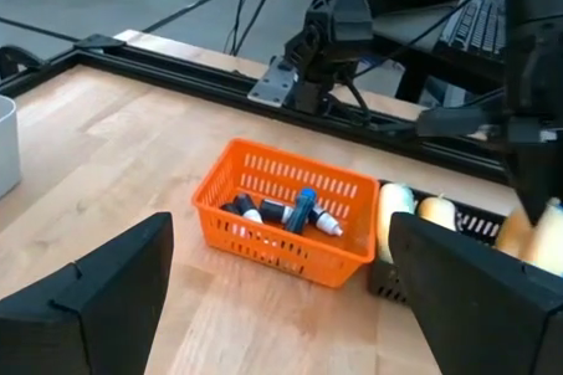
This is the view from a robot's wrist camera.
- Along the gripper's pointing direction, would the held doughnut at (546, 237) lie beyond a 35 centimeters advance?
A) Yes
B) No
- B
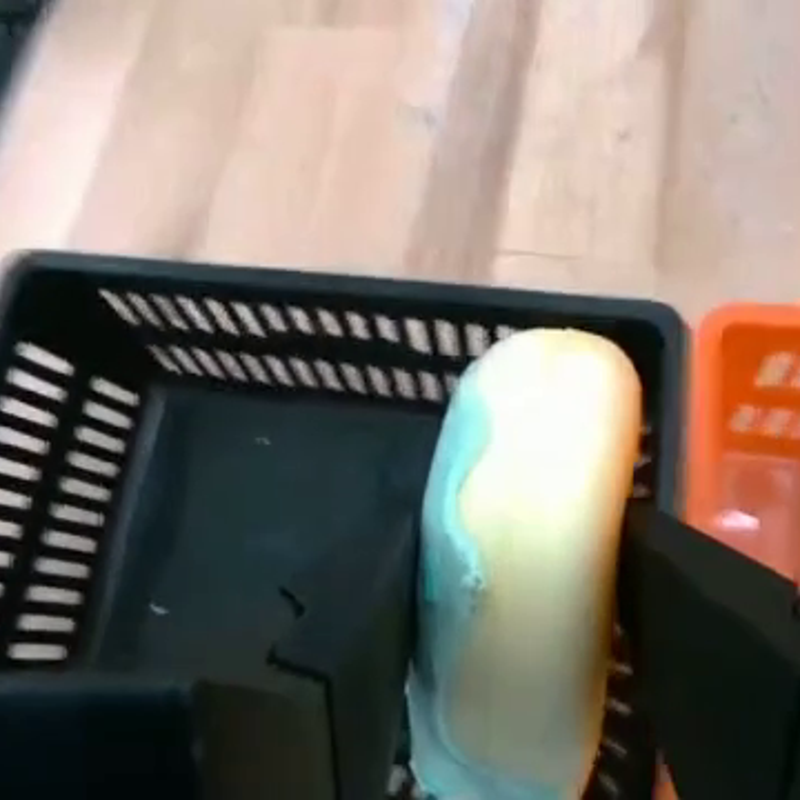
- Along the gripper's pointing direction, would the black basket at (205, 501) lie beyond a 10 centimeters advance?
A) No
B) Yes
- A
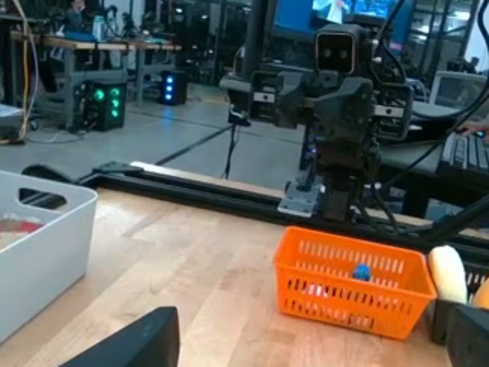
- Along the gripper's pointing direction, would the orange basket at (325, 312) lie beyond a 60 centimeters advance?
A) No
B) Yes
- A
